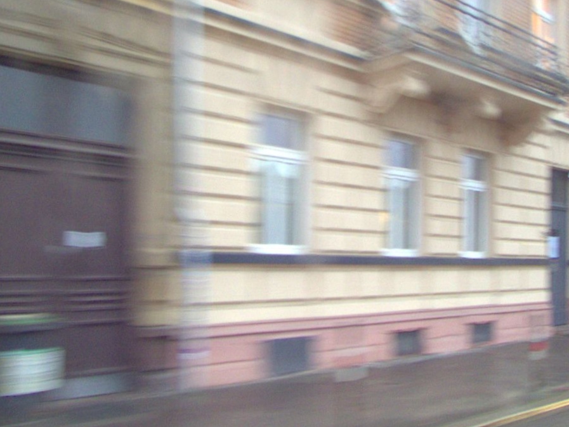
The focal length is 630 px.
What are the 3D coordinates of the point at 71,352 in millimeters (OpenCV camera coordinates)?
(-2229, 1406, 6579)

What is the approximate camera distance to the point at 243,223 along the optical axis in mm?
7767

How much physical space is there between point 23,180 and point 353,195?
4445 mm

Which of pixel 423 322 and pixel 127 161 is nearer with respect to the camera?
pixel 127 161

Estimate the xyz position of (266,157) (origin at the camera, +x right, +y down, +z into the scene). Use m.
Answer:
(-0.24, -0.69, 8.23)

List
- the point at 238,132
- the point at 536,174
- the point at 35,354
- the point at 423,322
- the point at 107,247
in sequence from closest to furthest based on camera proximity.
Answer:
the point at 35,354
the point at 107,247
the point at 238,132
the point at 423,322
the point at 536,174

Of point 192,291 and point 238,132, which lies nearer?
point 192,291

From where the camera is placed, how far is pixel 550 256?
41.2ft

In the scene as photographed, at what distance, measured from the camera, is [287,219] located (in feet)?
28.1

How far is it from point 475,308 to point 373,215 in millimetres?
2956

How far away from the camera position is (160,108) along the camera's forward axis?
7.14 metres

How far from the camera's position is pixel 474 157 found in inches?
467

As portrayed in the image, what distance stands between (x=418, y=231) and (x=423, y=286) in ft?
2.92

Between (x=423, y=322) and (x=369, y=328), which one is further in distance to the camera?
(x=423, y=322)

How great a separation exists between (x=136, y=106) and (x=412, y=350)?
5.46 m

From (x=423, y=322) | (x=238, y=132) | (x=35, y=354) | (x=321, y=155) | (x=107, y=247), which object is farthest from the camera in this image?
(x=423, y=322)

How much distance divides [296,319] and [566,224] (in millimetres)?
8010

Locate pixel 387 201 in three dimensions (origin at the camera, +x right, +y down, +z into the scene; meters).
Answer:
(1.63, -0.18, 9.89)

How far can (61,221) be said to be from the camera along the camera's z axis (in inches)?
259

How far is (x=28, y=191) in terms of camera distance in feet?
20.9

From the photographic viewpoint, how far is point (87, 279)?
674cm

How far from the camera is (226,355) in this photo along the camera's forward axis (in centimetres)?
743

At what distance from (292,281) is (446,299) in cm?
337
